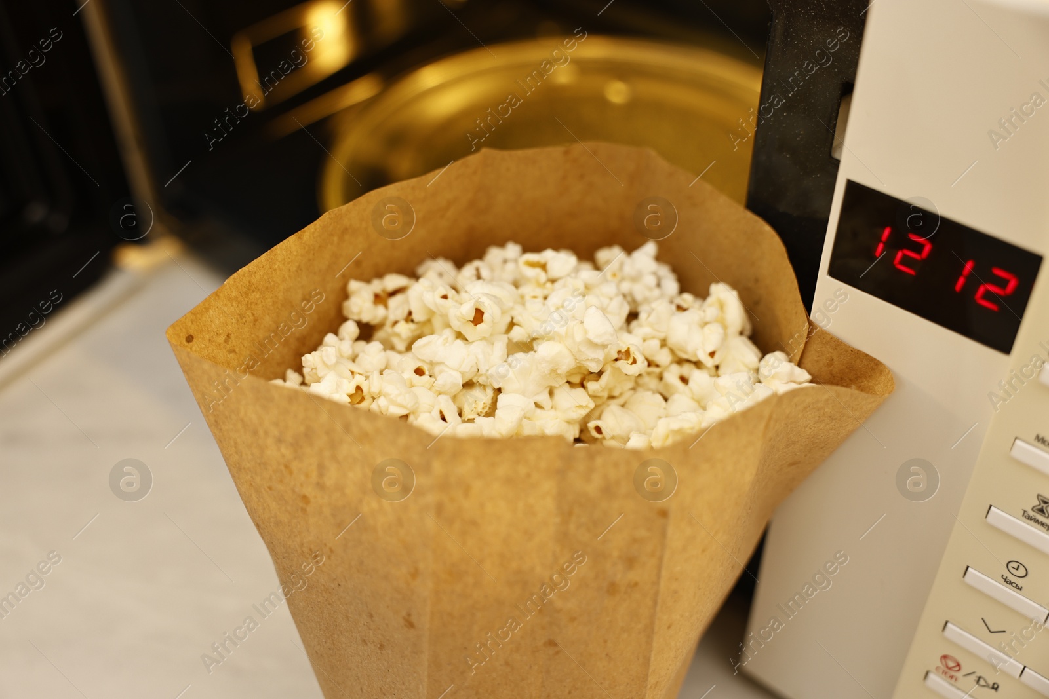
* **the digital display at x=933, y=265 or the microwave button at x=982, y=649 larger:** The digital display
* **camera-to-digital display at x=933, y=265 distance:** 38.4cm
